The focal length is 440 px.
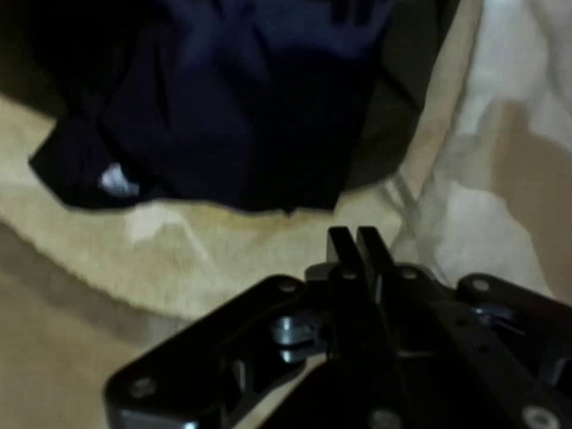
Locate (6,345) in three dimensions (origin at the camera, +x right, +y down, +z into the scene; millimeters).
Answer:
(-130, 61, 201)

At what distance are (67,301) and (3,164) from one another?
0.098 metres

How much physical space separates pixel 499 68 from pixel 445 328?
0.529ft

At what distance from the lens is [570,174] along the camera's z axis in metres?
0.176

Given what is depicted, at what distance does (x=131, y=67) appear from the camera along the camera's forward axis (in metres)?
0.250

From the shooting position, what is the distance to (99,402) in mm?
78

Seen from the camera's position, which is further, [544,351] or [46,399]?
[46,399]

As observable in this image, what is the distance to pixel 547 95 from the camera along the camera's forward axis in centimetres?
18.6

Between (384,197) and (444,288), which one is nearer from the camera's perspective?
(444,288)

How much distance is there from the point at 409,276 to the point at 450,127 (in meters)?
0.140

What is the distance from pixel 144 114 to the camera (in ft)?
0.858

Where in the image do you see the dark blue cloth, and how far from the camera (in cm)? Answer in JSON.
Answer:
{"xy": [229, 136], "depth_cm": 26.3}

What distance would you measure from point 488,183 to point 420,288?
11.3 centimetres

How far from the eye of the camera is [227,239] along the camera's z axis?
348 mm

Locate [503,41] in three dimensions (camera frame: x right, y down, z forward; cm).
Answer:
(10.1, -8.0, 20.4)

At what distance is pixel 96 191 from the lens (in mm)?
287

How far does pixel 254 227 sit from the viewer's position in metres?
0.349

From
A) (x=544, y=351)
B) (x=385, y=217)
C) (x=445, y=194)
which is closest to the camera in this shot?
(x=544, y=351)
